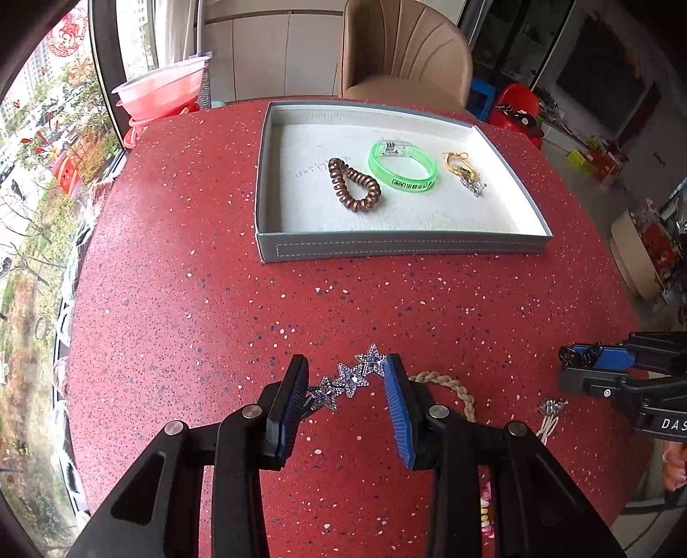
[request] Estimate the distance that separates the spot at pixel column 240, row 236 and the spot at pixel column 213, row 432.
1) 8 centimeters
2) 11 centimeters
3) 16 centimeters
[reply] 3)
[request] Estimate the distance that separates the spot at pixel column 499, row 297 and the spot at pixel column 213, row 287.
1) 38 centimeters
2) 24 centimeters
[reply] 2)
[request] Estimate the distance that separates the spot at pixel column 323, row 495 and the spot at pixel column 370, row 182.
1) 6 centimeters
2) 24 centimeters
3) 12 centimeters
4) 50 centimeters
[reply] 2)
[request] The spot at pixel column 213, row 287 is how far from the camera?
1) 18 centimeters
2) 5 centimeters
3) 10 centimeters
[reply] 1)
[request] Work out how far the spot at pixel column 499, row 297 is from the camera's viewpoint.
1) 12 centimeters
2) 21 centimeters
[reply] 2)
[request] camera to the spot at pixel column 323, row 495 distance pls
1) 13 centimeters
2) 8 centimeters
3) 5 centimeters
4) 21 centimeters
[reply] 1)
[request] the camera and the spot at pixel column 370, row 182 less than 30 centimeters apart?
1) No
2) Yes
[reply] 2)
